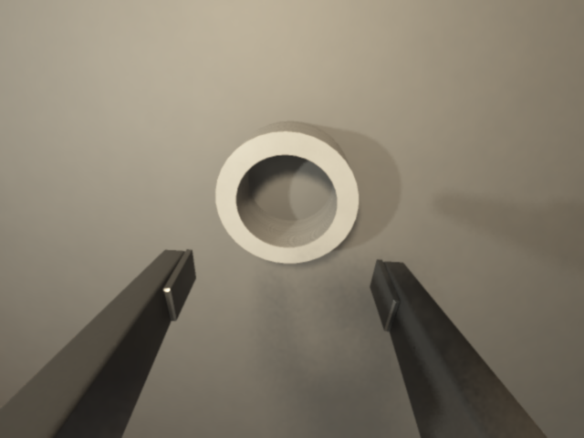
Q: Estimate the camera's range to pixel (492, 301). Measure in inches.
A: 11.9 inches
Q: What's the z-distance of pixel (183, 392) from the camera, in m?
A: 0.411 meters
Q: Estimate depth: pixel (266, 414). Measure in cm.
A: 42.4 centimeters
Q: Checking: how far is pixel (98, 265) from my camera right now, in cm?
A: 31.0 centimeters
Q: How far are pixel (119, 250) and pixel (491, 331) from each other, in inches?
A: 16.6 inches
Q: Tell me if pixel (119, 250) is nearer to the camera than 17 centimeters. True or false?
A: false
